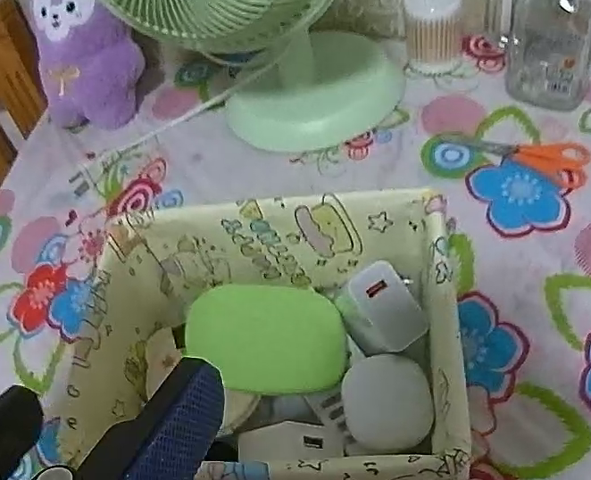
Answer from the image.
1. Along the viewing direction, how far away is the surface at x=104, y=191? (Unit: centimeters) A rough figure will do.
51 centimeters
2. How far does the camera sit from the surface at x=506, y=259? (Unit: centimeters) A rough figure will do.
36 centimeters
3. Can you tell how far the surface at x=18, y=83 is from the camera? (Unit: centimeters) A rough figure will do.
62 centimeters
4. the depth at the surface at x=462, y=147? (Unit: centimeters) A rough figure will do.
44 centimeters
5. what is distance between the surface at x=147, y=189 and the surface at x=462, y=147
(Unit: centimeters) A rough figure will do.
28 centimeters
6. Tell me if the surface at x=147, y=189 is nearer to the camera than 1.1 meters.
Yes
